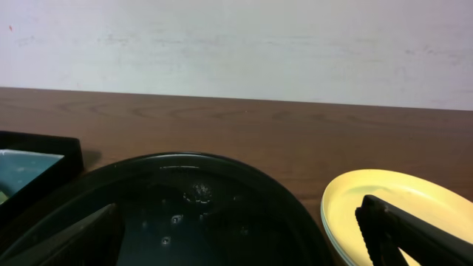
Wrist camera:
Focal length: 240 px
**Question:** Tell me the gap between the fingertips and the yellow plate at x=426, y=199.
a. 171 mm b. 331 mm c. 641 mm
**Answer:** b

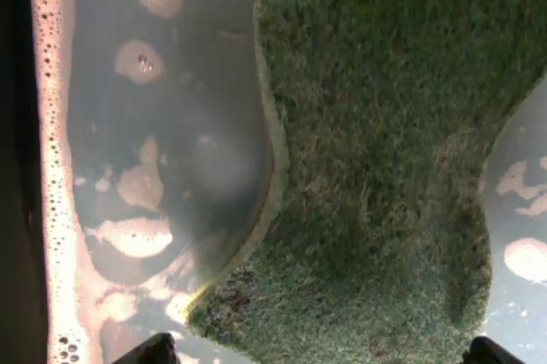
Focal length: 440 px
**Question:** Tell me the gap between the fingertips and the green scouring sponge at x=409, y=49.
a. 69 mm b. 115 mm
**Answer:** a

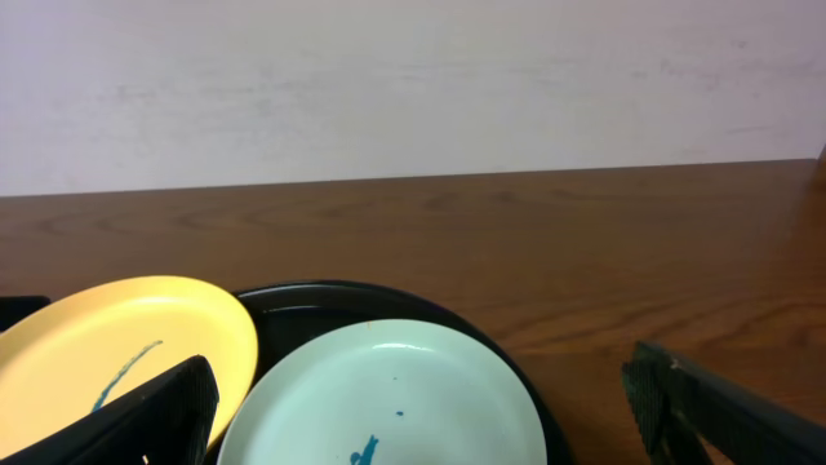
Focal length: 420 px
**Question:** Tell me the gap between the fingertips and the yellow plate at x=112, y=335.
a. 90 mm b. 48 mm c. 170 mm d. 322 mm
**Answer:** d

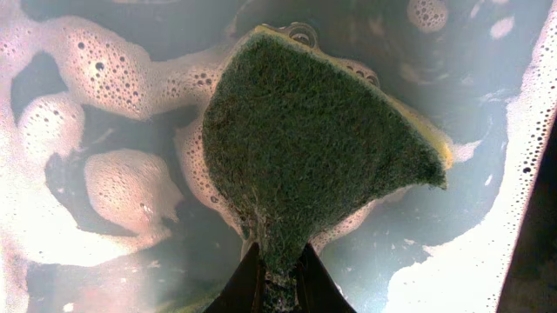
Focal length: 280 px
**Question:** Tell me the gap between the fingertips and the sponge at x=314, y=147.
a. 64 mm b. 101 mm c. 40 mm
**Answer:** c

